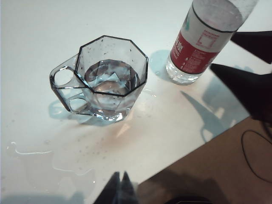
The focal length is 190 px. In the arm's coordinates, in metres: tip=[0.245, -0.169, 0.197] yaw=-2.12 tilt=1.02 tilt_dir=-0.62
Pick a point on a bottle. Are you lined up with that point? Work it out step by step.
Bottle: pixel (199, 42)
Going straight down, the gripper lands at: (113, 198)
Offset right in the image ~ 0.092 m
Offset up in the image ~ 0.175 m
Image right, in the arm's axes = (cos(yaw), sin(yaw)) = (cos(-2.12), sin(-2.12)) = (-0.522, -0.853)
Image up, in the arm's axes = (-sin(yaw), cos(yaw)) = (0.853, -0.522)
Move = offset right * image right + offset up * image up = 0.092 * (-0.522, -0.853) + 0.175 * (0.853, -0.522) = (0.101, -0.170) m
Goal = tip + move = (0.245, -0.169) + (0.101, -0.170) = (0.346, -0.339) m
Length of the move = sqrt(0.101**2 + (-0.170)**2) = 0.198 m
Lined up (within 0.02 m)? 0.198 >= 0.02, so no
